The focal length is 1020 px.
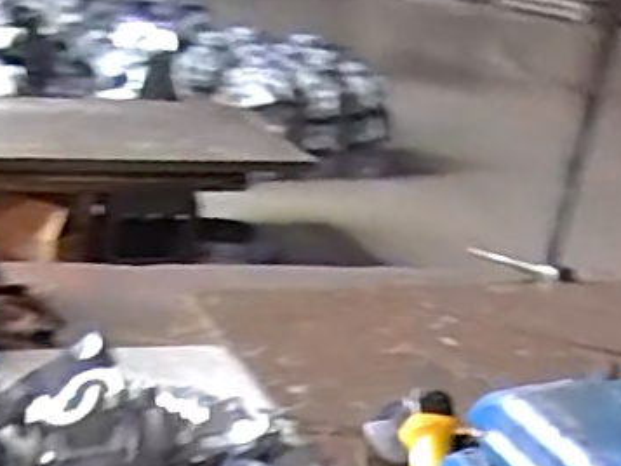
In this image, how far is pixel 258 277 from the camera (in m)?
1.688

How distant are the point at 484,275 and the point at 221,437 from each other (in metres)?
0.818

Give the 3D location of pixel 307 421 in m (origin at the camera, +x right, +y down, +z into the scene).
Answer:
(-0.004, 0.227, 1.226)

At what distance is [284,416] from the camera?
1178 millimetres

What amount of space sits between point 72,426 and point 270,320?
63.0 cm

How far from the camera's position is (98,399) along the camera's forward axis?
866mm

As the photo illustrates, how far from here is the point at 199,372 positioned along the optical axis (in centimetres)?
133.7

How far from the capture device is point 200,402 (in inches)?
45.52

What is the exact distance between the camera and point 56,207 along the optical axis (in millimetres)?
2498

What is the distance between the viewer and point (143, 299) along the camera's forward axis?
153.9 cm

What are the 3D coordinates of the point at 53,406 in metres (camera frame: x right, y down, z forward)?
(-0.231, 0.155, 0.890)

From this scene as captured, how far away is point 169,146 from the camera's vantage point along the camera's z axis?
266.0 centimetres

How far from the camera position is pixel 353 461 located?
3.797ft

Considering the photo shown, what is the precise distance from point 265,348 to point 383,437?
0.298 m

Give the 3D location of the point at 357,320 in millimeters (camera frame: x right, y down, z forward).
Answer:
(69, 135, 1580)
